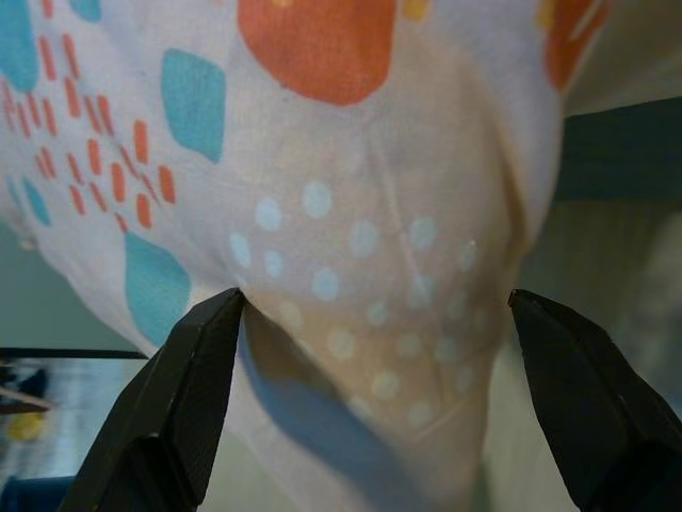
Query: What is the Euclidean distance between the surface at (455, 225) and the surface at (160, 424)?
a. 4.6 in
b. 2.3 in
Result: b. 2.3 in
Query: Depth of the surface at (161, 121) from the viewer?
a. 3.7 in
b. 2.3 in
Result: a. 3.7 in
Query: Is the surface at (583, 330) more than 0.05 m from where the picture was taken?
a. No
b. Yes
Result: b. Yes
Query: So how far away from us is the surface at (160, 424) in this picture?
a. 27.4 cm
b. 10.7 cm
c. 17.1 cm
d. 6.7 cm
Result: d. 6.7 cm
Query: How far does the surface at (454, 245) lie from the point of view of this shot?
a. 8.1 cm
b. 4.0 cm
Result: a. 8.1 cm
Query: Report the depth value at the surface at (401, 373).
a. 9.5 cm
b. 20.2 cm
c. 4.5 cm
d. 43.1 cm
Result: a. 9.5 cm
